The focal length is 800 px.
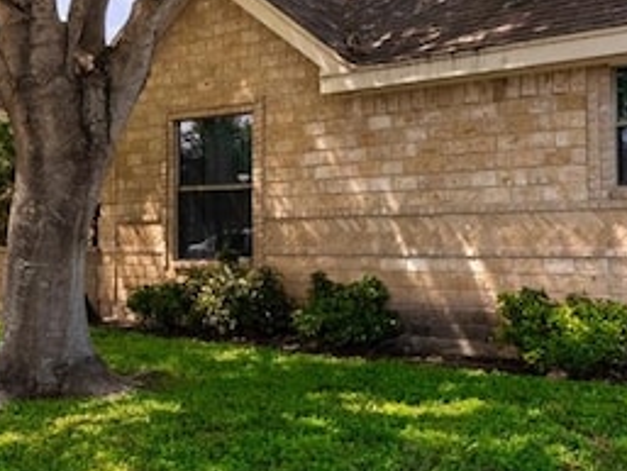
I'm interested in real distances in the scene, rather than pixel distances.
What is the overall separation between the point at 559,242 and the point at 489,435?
11.9 feet

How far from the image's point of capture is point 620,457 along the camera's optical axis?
529 cm

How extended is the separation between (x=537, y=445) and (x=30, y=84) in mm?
5090

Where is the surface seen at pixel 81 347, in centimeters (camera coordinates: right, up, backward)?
(-214, -102, -734)

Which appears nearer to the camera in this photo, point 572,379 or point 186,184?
point 572,379

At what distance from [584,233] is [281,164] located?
13.3 ft

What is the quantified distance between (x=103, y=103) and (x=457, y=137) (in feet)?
14.0

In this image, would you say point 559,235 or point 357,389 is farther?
point 559,235

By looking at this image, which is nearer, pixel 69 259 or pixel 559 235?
pixel 69 259

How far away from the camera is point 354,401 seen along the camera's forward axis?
6.86 metres

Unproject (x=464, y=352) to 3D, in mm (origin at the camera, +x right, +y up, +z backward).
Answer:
(1739, -1342, -9444)

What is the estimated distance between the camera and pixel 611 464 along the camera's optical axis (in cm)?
515

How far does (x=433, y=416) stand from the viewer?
6.33 m

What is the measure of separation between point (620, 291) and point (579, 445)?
3323 mm

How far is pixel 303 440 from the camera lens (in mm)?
5669

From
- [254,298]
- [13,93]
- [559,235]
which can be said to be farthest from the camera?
[254,298]

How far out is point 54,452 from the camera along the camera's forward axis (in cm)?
552

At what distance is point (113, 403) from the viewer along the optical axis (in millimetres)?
6795

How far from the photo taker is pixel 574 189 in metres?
8.71

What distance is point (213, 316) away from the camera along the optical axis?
34.5 feet

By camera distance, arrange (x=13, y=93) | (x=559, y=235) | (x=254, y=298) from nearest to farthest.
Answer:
(x=13, y=93) → (x=559, y=235) → (x=254, y=298)

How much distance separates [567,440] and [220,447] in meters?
2.37

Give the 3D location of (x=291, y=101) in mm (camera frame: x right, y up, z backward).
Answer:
(-308, 1823, -10717)
